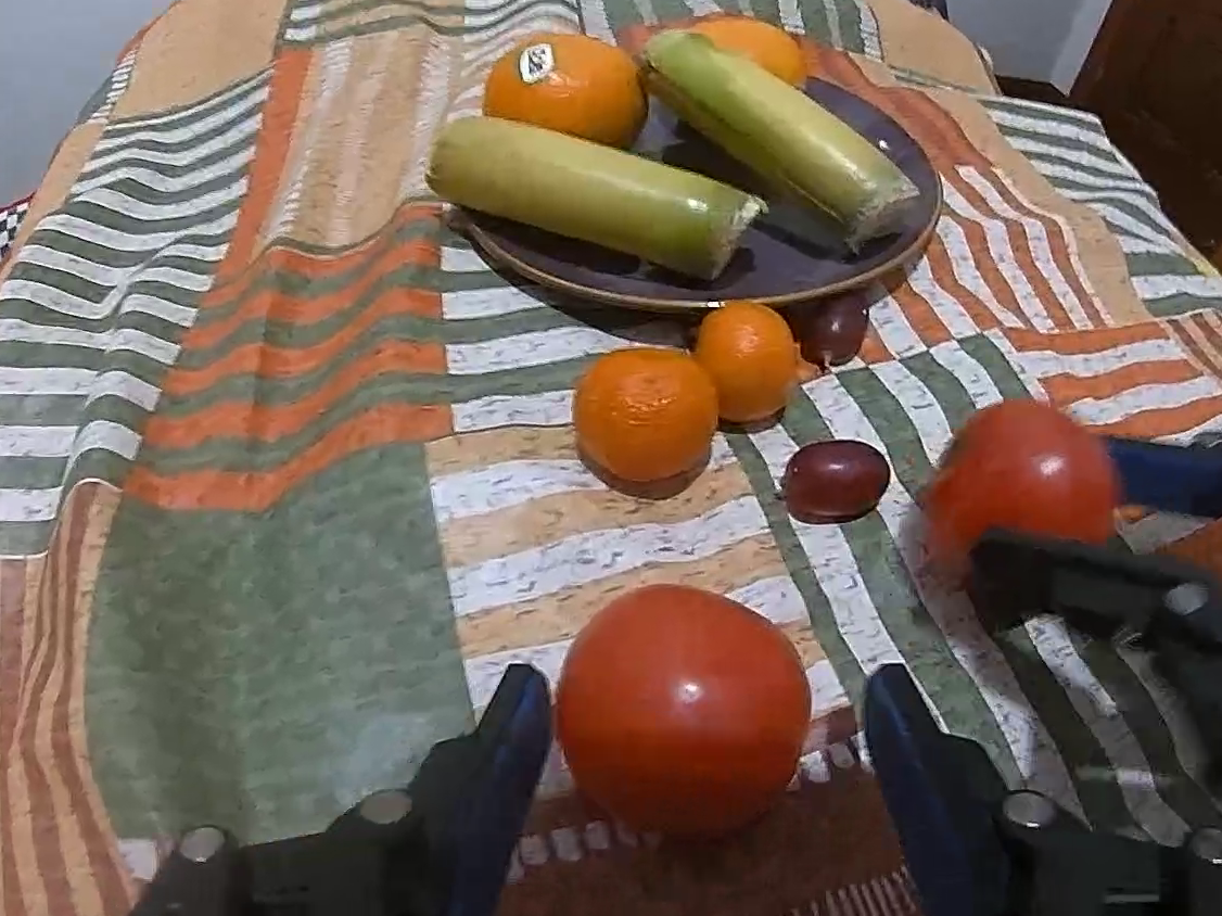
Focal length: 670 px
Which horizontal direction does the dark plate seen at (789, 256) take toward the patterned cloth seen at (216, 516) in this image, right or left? left
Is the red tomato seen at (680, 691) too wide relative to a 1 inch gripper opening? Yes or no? yes
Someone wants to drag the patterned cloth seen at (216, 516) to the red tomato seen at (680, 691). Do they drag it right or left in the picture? right
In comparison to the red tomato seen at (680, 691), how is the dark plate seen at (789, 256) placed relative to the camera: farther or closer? farther
